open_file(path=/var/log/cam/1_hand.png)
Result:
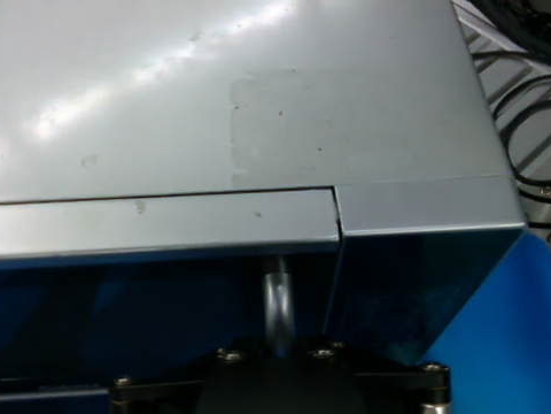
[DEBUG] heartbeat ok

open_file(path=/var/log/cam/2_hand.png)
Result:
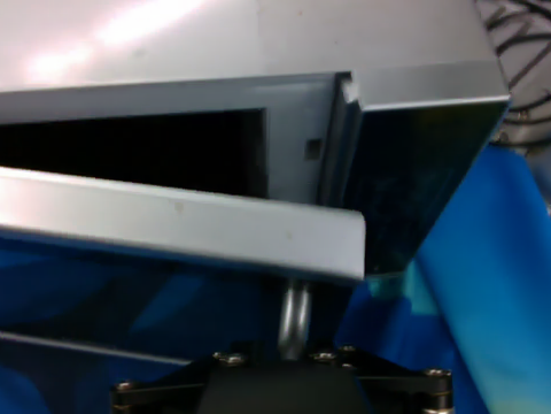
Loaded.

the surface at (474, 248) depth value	19 inches
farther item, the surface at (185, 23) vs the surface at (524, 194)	the surface at (524, 194)
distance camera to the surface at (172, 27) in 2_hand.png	10 inches
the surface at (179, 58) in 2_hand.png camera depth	10 inches
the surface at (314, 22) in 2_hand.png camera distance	10 inches
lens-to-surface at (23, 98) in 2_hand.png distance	10 inches
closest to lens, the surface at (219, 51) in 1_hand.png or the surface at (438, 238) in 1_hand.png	the surface at (438, 238) in 1_hand.png
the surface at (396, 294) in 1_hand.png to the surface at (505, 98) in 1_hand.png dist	17 inches
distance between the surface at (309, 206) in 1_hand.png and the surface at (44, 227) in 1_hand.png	4 inches
